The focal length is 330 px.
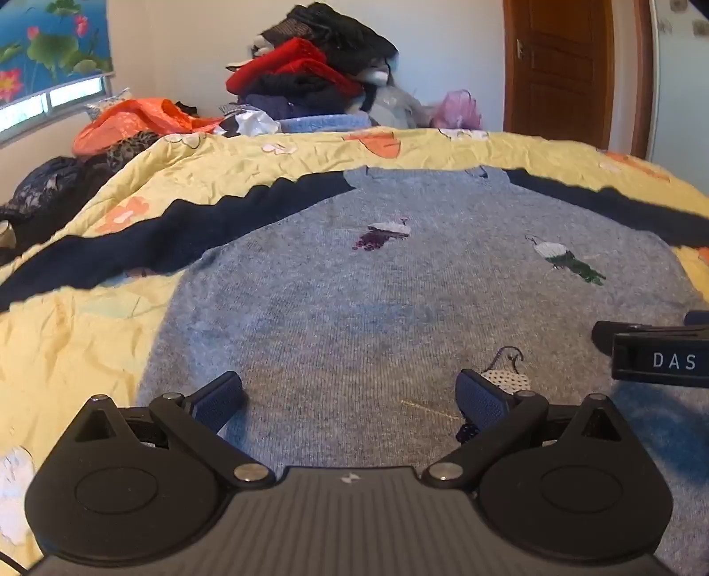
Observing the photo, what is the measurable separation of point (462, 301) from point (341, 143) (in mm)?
356

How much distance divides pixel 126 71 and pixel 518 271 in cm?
284.3

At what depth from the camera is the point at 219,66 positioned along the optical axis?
6.296 ft

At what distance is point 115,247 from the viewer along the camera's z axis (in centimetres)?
27.8

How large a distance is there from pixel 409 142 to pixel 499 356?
1.269ft

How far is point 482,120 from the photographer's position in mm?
1931

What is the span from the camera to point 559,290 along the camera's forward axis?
0.606 feet

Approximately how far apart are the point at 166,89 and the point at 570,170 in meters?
2.907

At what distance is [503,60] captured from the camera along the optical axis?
1636 millimetres

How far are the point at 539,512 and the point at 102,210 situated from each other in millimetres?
586

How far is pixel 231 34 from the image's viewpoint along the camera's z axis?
1748mm

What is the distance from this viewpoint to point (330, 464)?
123mm

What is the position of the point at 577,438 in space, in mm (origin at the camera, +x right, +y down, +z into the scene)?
(55, 35, 60)

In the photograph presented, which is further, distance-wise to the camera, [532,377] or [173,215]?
[173,215]

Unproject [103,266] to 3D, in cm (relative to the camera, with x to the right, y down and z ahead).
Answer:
(-24.0, -2.7, 25.8)

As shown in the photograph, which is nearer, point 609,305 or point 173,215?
point 609,305

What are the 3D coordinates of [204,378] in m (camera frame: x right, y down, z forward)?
(-0.078, 0.046, 0.164)

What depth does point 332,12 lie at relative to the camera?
51.77 inches

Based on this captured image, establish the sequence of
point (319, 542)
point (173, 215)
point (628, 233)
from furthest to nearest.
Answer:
point (173, 215) → point (628, 233) → point (319, 542)

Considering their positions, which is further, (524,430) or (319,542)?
(524,430)

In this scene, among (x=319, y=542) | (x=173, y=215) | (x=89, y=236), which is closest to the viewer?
(x=319, y=542)

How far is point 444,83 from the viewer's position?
1840 millimetres
